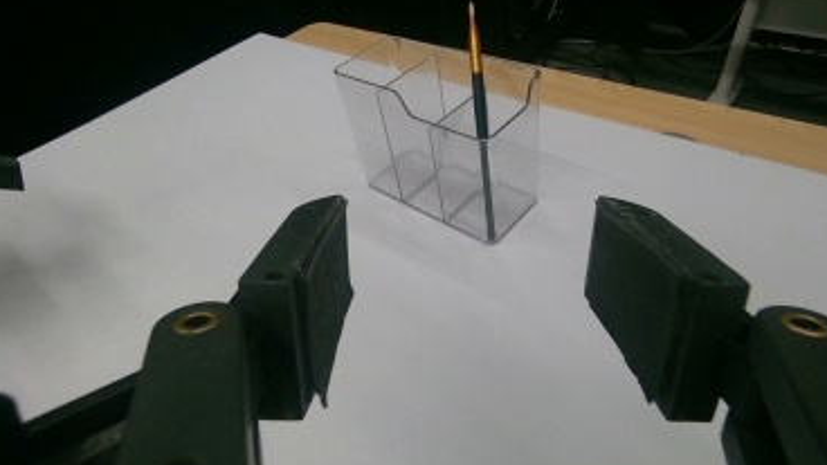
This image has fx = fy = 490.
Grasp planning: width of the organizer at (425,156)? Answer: 13.2 cm
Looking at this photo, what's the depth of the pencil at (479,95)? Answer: 31.2 cm
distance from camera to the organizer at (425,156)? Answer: 31.6 cm
